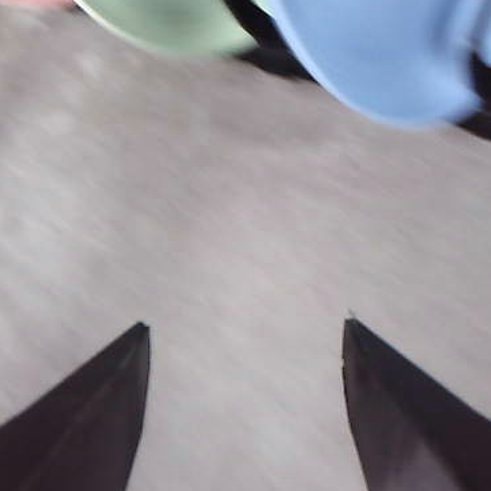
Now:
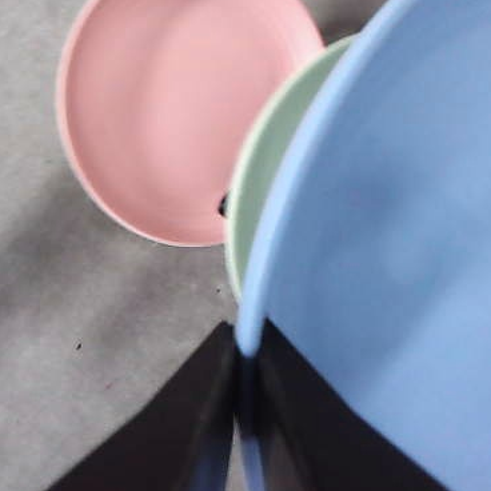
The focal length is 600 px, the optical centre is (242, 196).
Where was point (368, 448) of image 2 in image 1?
on the gripper
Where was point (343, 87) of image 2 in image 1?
moved
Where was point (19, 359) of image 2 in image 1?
out of view
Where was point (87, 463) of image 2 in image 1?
on the gripper
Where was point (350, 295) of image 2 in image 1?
out of view
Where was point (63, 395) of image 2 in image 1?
out of view
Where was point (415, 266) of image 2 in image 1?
out of view
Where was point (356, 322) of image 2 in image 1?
out of view
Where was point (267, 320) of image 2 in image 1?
on the gripper
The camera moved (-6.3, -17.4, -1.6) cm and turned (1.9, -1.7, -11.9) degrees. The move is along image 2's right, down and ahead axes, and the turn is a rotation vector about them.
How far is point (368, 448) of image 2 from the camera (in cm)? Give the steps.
Same point in image 1: it moves with the camera, so can't triangulate
Depth by eye ~ 7.5 cm
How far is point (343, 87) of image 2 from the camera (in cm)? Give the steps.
Same point in image 1: it moved, so can't triangulate
Depth by eye ~ 10.1 cm
